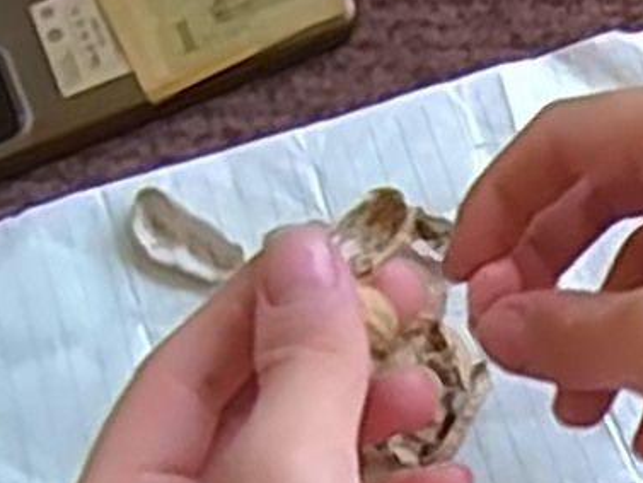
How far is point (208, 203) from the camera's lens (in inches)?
16.61

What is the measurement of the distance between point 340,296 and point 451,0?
7.92 inches

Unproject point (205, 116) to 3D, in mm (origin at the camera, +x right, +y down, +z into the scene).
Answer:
(-37, -40, 436)

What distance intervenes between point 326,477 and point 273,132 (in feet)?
0.686

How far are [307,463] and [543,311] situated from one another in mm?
85

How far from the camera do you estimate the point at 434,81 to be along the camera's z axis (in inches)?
16.94

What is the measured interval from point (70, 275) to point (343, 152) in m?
0.092

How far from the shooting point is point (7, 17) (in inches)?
17.44

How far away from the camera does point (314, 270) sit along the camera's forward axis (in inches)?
10.55

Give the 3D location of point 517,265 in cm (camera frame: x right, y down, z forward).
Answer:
(4.8, 0.6, 32.8)

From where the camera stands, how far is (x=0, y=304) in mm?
415

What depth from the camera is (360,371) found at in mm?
261

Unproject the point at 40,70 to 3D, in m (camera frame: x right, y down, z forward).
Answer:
(-0.090, -0.055, 0.436)

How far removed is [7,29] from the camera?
0.442 meters

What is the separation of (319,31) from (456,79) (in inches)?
1.87

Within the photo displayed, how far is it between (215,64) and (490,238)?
14.7cm

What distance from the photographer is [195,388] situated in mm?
278

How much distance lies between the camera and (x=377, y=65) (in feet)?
1.432
